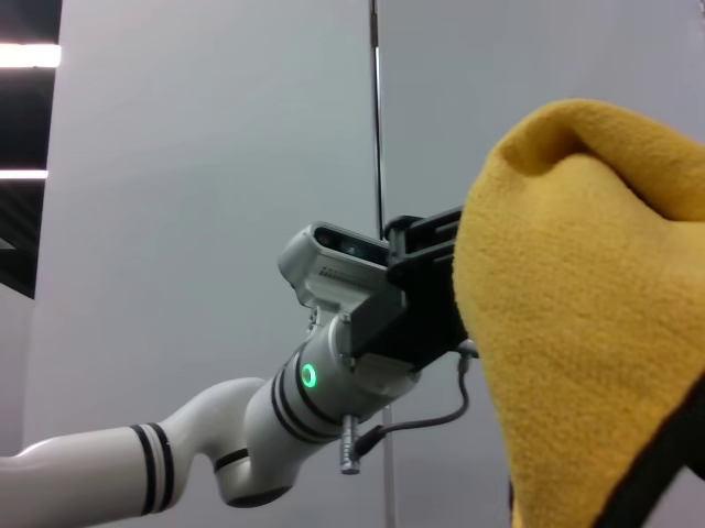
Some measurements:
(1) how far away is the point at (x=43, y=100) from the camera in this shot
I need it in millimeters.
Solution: 3998 millimeters.
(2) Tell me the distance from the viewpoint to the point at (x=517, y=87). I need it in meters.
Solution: 0.82 meters.
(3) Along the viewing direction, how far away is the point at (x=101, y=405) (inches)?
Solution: 29 inches.
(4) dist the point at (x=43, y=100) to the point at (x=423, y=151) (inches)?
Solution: 151 inches.
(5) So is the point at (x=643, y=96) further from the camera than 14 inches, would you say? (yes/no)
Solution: Yes.
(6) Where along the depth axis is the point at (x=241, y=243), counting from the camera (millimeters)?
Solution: 772 millimeters.
